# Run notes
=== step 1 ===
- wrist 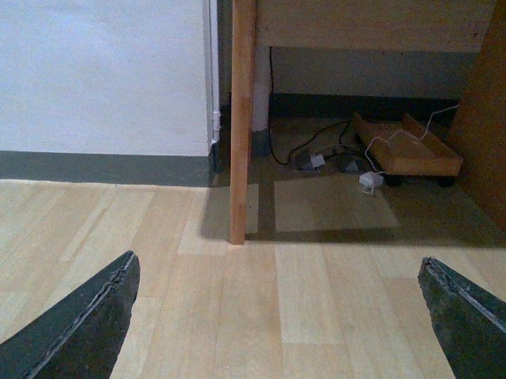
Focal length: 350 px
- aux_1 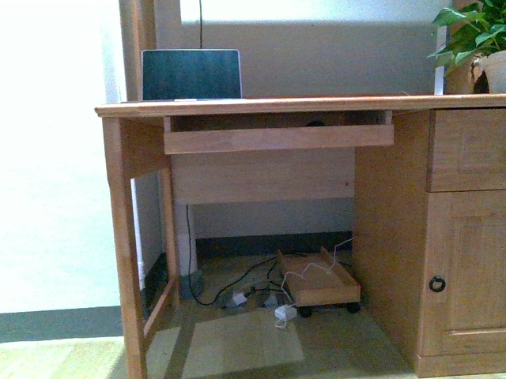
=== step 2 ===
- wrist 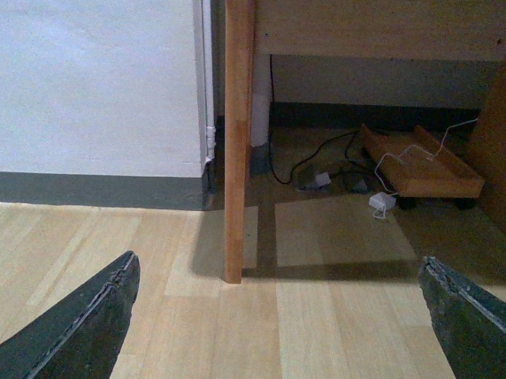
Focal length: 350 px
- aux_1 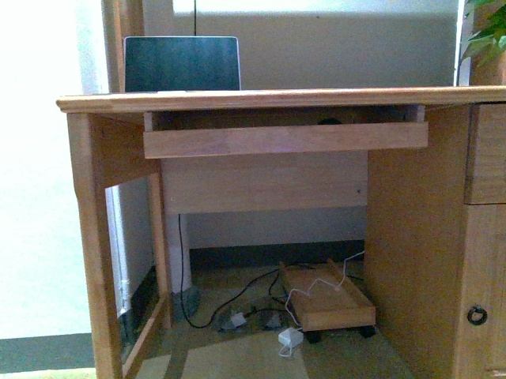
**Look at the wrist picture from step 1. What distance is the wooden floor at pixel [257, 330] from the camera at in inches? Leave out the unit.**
26.8

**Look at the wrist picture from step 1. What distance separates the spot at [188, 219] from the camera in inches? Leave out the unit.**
38.9

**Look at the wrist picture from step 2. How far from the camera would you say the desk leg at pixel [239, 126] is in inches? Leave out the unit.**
23.4

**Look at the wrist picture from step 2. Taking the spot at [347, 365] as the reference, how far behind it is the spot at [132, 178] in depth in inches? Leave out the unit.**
15.4

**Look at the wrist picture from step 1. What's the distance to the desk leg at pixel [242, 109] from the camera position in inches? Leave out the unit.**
28.1

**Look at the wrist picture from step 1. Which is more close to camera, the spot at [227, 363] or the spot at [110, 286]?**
spot at [110, 286]

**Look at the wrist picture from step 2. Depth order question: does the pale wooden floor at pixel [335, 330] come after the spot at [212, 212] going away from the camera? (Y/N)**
N.

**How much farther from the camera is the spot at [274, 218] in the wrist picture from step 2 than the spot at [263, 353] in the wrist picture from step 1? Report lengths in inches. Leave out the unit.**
13.9

